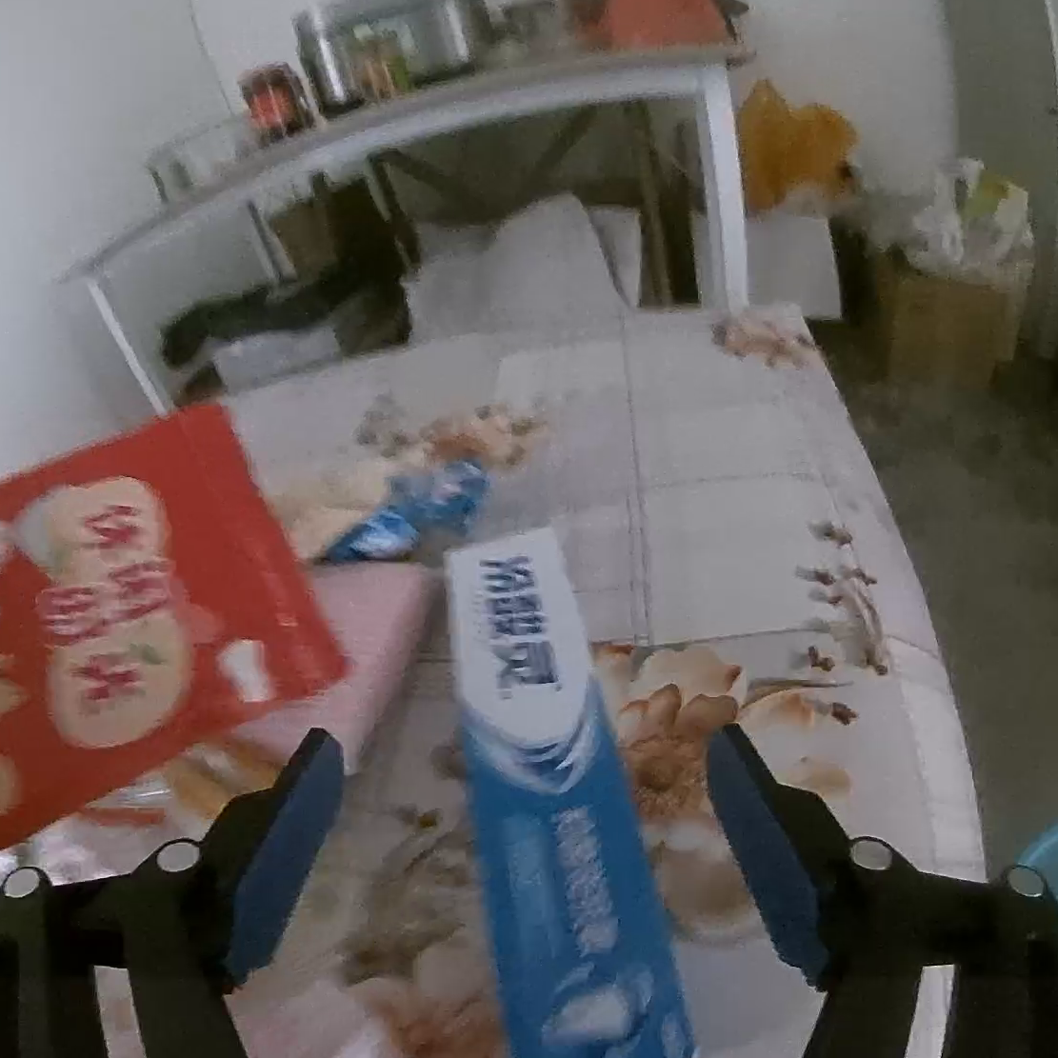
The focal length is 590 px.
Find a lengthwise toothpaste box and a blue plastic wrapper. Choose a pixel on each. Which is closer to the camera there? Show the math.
Lengthwise toothpaste box: pixel (588, 980), depth ≈ 12.1 cm
Blue plastic wrapper: pixel (445, 498), depth ≈ 27.7 cm
Depths: 12.1 < 27.7
Closer: lengthwise toothpaste box
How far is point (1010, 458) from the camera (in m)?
0.873
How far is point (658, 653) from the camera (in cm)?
22.3
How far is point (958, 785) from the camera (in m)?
0.171
